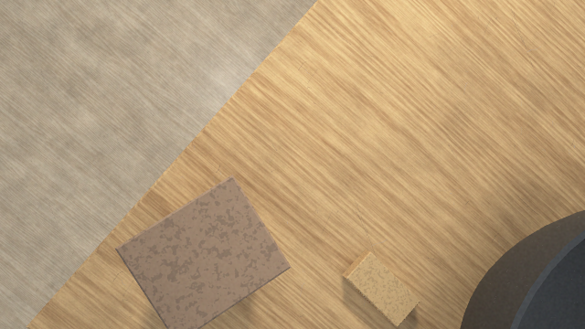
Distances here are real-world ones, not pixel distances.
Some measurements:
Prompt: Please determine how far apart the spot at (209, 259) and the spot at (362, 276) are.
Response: 18.8 centimeters

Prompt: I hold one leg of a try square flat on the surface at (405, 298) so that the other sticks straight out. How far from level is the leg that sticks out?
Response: 90°

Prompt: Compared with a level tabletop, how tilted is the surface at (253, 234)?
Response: 0°

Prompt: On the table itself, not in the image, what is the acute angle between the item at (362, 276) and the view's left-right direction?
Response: 44°

